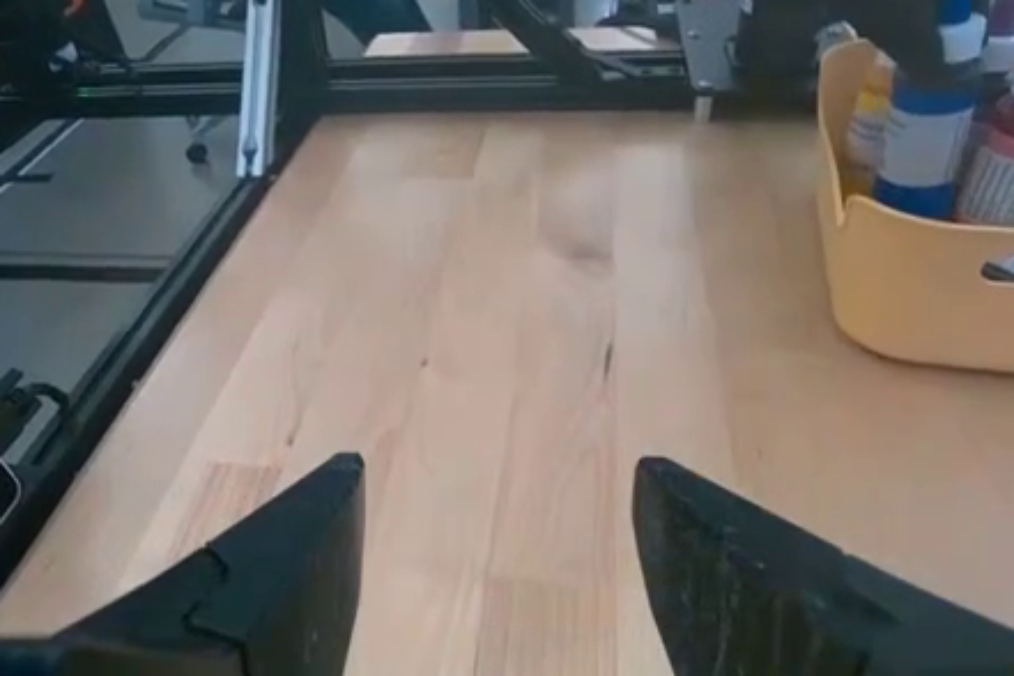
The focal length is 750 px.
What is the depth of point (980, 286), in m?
0.296
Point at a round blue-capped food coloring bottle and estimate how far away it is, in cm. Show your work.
Position in the image: (934, 100)
Endpoints: (897, 79), (977, 97)
Span in pixels = √((977 − 897)² + (97 − 79)²) = 82 px
Actual span ≈ 3.7 cm
Depth = focal length × actual span ÷ span in pixels = 750 × 3.7 ÷ 82 = 33.8 cm
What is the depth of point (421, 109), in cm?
58.7
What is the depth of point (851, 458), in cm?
29.7
